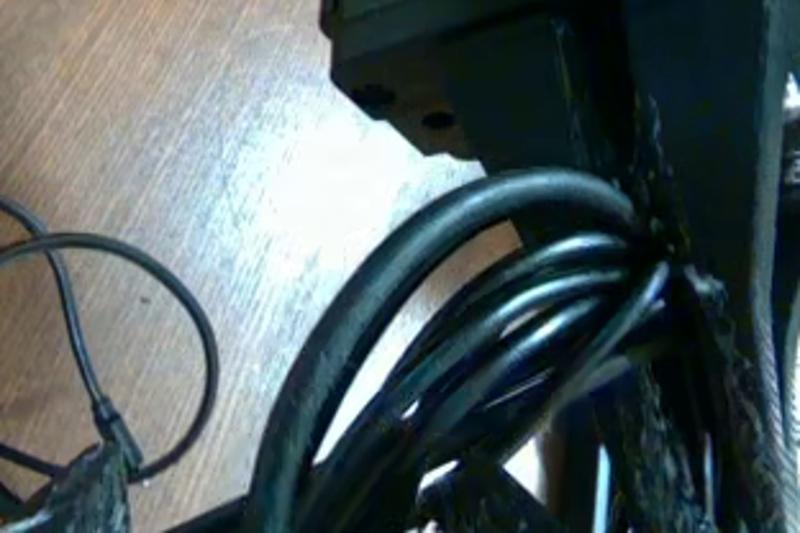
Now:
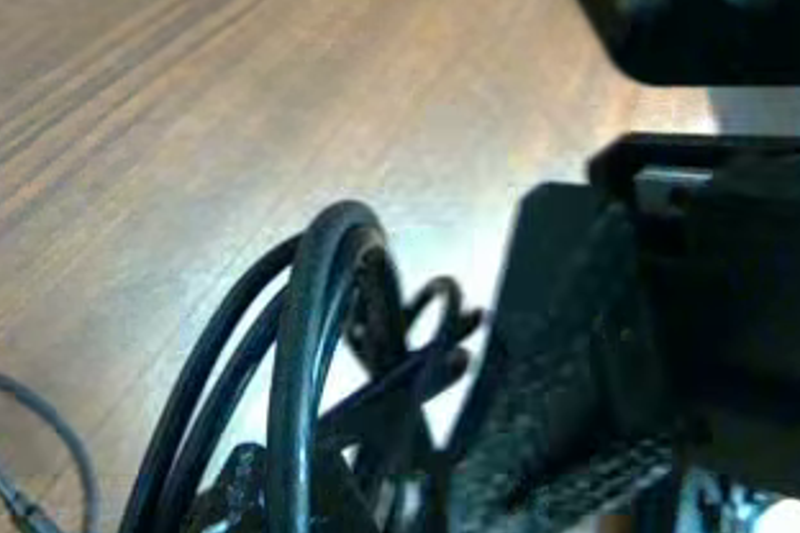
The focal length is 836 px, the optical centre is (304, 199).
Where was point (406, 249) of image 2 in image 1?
[270, 57]
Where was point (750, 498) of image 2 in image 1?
hidden
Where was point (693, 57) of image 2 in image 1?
moved
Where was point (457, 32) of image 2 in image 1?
out of view
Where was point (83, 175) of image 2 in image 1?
out of view
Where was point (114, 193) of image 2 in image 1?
out of view
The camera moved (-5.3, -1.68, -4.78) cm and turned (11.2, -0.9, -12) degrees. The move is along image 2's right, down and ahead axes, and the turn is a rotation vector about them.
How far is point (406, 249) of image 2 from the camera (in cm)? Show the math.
Same point in image 1: (270, 57)
Lens distortion: small
With the camera's turn undone = (270, 57) rotated by (-11.2, 0.9, 12) degrees = (296, 218)
Parallax in x = 296 - 406 = -110 px
Pixels from centre = 296 - 304 = -8 px
Depth = (focal length * move right - pixels from centre * move ahead) / parallax = (836 * (-5.3) - (-8) * (-4.78)) / (-110) = (-4430.8 - 38.24) / (-110) = -4469.04 / (-110) = 40.6 cm
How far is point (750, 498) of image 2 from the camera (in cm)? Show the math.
Same point in image 1: hidden, so can't triangulate
Depth by eye: about 44.4 cm
